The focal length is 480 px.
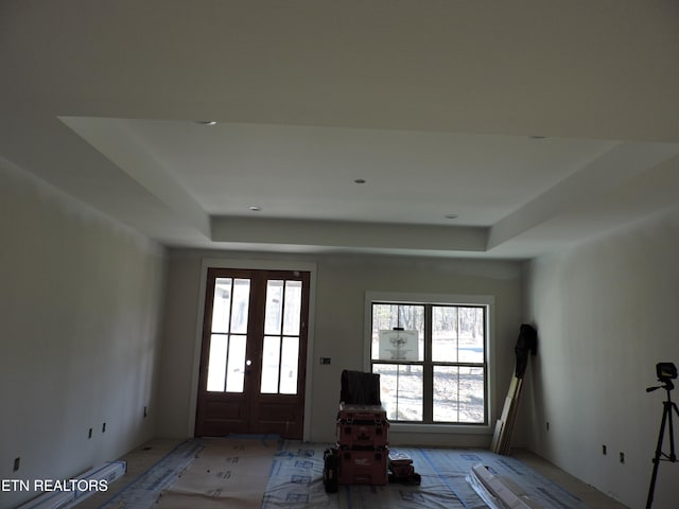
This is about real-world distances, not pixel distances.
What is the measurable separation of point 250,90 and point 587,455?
512cm

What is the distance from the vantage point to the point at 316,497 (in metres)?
4.45

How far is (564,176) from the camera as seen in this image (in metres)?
4.30

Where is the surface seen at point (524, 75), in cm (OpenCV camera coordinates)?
(84, -81, 220)

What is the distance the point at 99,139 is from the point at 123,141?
41cm

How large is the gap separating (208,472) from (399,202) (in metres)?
3.54

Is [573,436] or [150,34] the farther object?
[573,436]

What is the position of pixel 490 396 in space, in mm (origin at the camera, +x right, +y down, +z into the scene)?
(2161, 2025, 6914)

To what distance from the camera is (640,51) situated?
6.59 ft

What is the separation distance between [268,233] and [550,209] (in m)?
3.45

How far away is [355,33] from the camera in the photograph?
1.94m

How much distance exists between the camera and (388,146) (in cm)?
375

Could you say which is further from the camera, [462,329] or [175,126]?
[462,329]

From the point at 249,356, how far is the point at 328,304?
1.35 m

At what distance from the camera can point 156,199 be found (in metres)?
4.39

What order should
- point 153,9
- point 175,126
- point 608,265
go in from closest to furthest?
point 153,9, point 175,126, point 608,265

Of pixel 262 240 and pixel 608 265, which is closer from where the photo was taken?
pixel 608 265

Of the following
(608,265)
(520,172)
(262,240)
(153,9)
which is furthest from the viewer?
(262,240)

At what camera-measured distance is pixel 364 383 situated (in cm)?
553

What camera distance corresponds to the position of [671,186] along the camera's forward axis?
139 inches

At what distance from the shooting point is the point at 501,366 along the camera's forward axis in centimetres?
699

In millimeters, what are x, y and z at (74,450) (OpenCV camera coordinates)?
(-2501, 1850, 4570)

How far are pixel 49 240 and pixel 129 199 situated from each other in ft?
2.40
